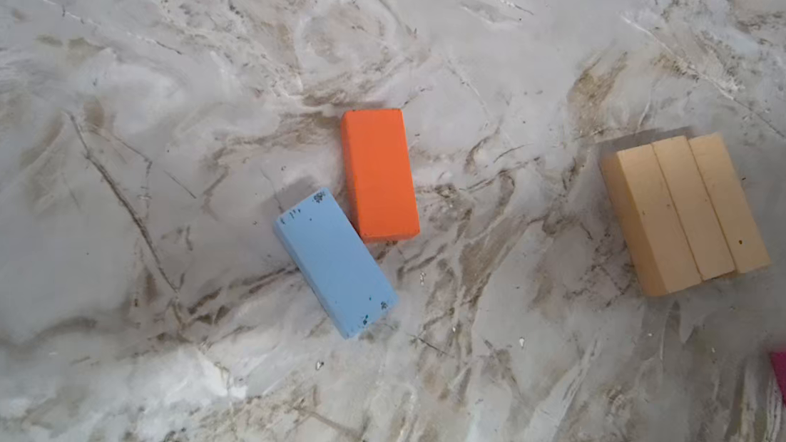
### Down or up in the picture: which way must the orange block at (373, 130) go to end up at the blue block at (334, 261)?
Down

### In the robot's view, is the blue block at (334, 261) narrower than 2 centimetres? Write 1 for yes and 0 for no.
0

### Is the orange block at (373, 130) less broad than 5 centimetres? Write 1 for yes and 0 for no.
1

